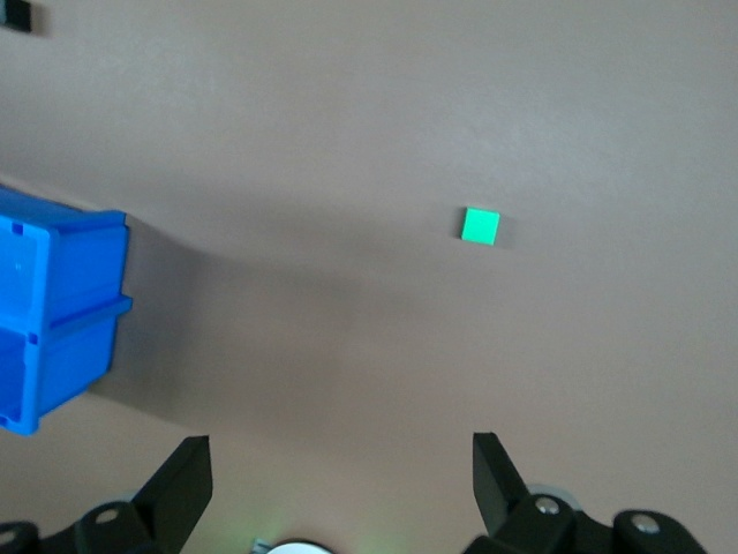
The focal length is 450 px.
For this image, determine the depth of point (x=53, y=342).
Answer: That's 499 millimeters.
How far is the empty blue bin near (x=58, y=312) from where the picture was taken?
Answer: Roughly 507 millimeters.
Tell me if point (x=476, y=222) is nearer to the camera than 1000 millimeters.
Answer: yes
